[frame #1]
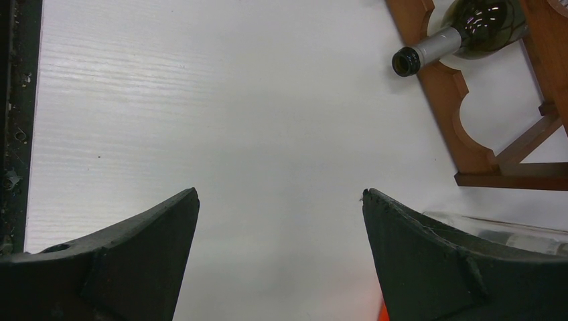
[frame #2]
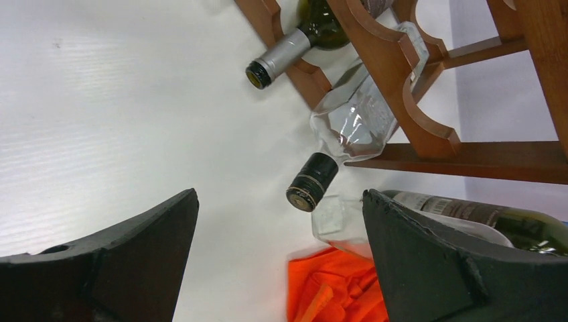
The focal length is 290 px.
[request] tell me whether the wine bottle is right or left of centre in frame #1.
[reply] right
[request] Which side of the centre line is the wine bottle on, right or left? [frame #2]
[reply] right
